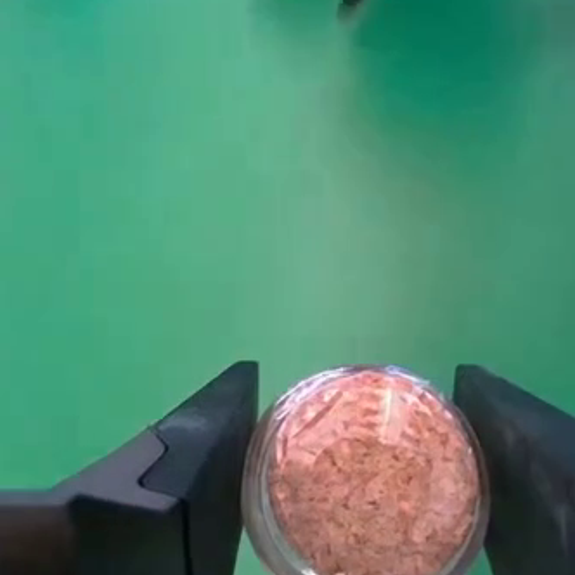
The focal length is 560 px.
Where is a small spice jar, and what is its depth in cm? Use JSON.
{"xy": [364, 470], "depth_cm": 7.9}
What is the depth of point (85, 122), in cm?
28.4
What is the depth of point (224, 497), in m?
0.078
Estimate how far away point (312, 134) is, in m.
0.254
